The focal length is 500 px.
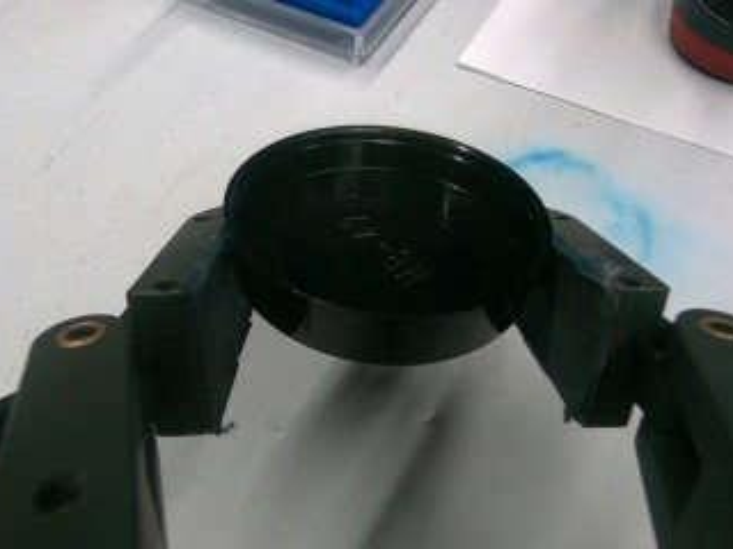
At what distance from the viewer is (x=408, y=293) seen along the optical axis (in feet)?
0.27

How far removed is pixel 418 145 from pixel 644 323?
0.05m

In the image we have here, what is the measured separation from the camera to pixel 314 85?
0.570ft

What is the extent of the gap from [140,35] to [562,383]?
0.20 meters

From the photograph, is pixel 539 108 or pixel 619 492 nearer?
pixel 619 492

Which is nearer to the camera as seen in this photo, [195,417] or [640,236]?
[195,417]

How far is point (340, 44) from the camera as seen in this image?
0.18 m

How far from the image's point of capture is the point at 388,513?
112 mm

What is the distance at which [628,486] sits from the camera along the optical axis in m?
0.11

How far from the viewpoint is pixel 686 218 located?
14.1 cm

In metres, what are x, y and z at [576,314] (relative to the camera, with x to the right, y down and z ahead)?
(0.030, 0.006, 0.073)

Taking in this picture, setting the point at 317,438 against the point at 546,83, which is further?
the point at 546,83

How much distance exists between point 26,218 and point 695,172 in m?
0.21

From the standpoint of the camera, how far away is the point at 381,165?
0.311ft

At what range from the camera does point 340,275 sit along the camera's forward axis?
0.279 feet

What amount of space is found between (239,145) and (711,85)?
0.15 m

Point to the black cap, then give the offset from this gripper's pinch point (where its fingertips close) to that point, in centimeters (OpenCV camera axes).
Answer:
(388, 239), offset (0.2, -0.2, -1.7)

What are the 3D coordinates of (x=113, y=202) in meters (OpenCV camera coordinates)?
(-0.081, -0.023, 0.157)
